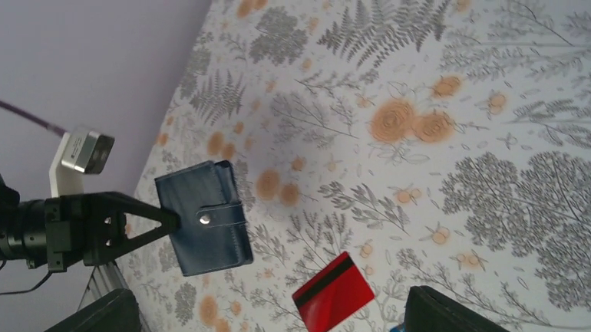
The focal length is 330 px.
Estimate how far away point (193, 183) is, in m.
0.313
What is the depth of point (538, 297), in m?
0.225
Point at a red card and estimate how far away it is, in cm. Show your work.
Pixel: (336, 293)
Endpoints: (315, 276), (345, 317)
Size in pixels = sqrt((345 - 315)^2 + (317 - 276)^2) = 51 px
Actual size ≈ 5.0 cm
Distance = focal length * actual size / size in pixels = 330 * 5.0 / 51 = 32.4 cm
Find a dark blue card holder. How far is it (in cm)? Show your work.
Pixel: (196, 189)
Endpoints: (191, 166), (218, 270)
Size in pixels = sqrt((218 - 191)^2 + (270 - 166)^2) = 107 px
Actual size ≈ 10.3 cm
Distance = focal length * actual size / size in pixels = 330 * 10.3 / 107 = 31.8 cm
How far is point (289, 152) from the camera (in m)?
0.413
